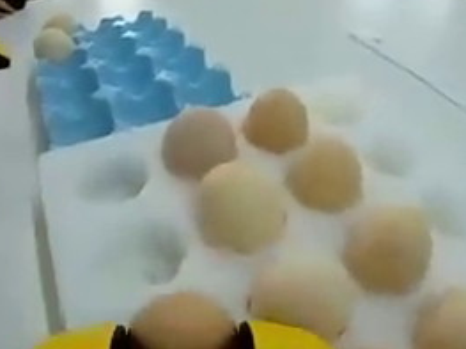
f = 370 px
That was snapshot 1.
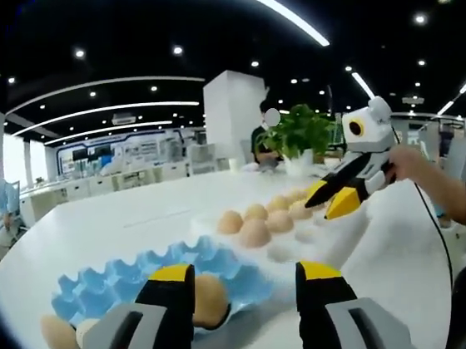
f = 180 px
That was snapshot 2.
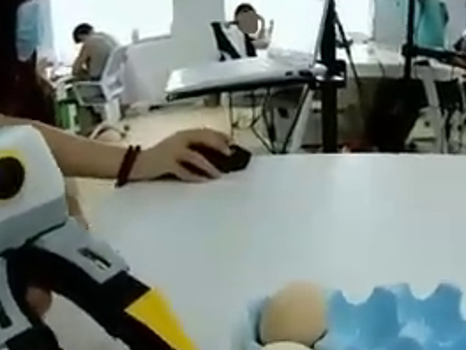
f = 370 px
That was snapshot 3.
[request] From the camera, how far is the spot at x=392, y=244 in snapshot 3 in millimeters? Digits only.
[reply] 323
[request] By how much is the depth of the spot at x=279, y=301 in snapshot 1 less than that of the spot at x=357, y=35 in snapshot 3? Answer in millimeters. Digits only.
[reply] 3713
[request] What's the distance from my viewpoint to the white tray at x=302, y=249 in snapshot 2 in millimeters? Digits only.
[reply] 191
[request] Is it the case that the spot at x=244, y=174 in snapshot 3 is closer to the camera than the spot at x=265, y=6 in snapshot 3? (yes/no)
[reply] Yes.
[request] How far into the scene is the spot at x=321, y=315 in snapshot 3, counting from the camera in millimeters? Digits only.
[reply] 195
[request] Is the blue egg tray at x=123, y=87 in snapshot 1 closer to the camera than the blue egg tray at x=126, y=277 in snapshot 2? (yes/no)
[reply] No.
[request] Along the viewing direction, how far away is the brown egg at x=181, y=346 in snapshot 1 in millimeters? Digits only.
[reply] 100
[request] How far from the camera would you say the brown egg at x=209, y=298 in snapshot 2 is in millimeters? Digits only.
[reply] 108
